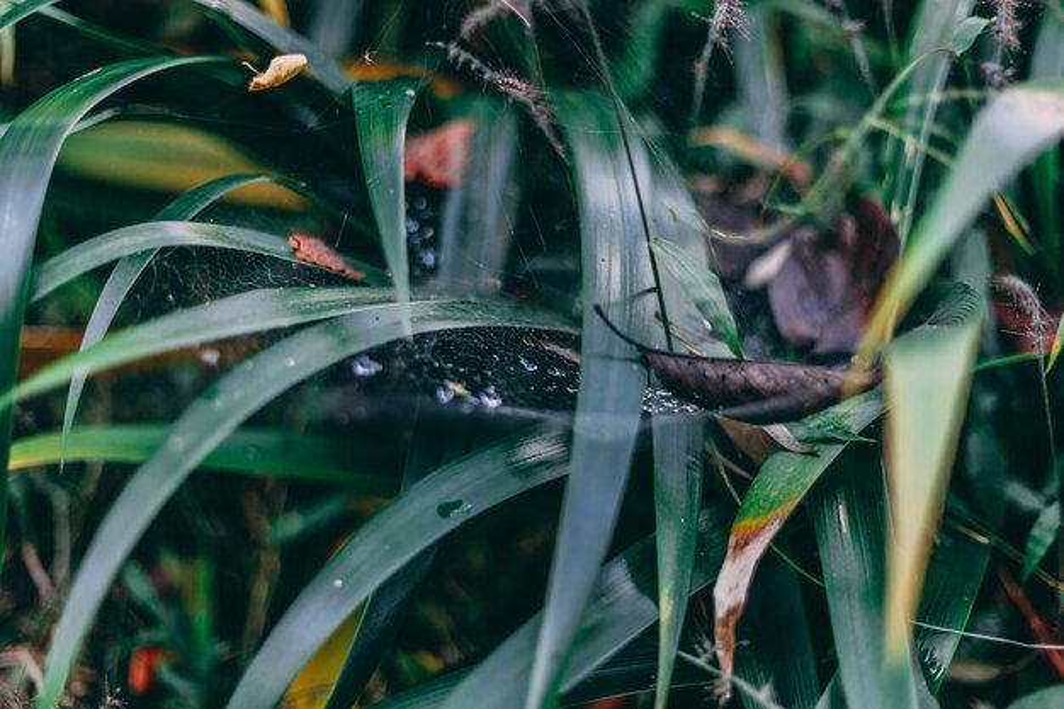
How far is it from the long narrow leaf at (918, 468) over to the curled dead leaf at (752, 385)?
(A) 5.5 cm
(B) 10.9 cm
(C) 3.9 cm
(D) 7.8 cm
(B)
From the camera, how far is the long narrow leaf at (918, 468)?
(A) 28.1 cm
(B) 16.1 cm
(A)
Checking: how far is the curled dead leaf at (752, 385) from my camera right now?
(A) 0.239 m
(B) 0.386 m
(B)
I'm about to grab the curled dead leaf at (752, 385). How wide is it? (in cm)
1.8 cm
